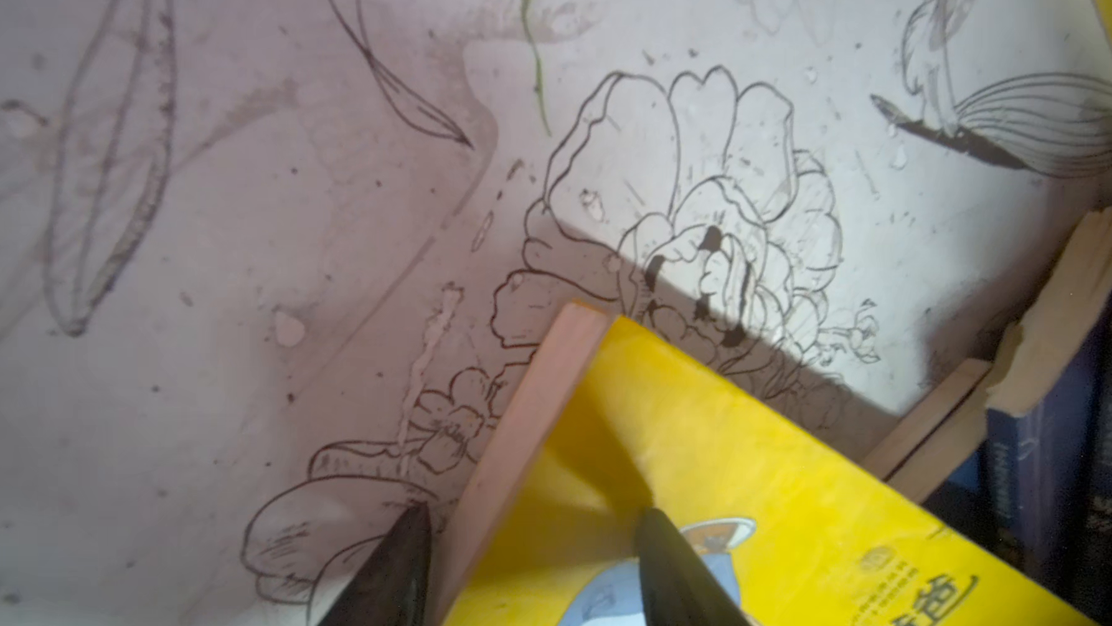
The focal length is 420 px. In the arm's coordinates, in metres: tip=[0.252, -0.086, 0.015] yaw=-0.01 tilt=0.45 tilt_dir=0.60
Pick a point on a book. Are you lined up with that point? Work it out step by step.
Book: at (865, 591)
Spot straight below the gripper: (529, 536)
Error right in the picture: about 0.091 m
Error up in the picture: about -0.029 m
Picture right, in the arm's axes = (cos(yaw), sin(yaw)) = (cos(-0.01), sin(-0.01)) = (1.000, -0.010)
Picture up, in the arm's axes = (-sin(yaw), cos(yaw)) = (0.010, 1.000)
Move = error right * picture right + error up * picture up = 0.091 * (1.000, -0.010) + (-0.029) * (0.010, 1.000) = (0.091, -0.030) m
Goal = tip + move = (0.252, -0.086) + (0.091, -0.030) = (0.343, -0.116) m
Distance to move = sqrt(0.091^2 + (-0.030)^2) = 0.096 m
Lined up (within 0.02 m)? 0.096 >= 0.02, so no
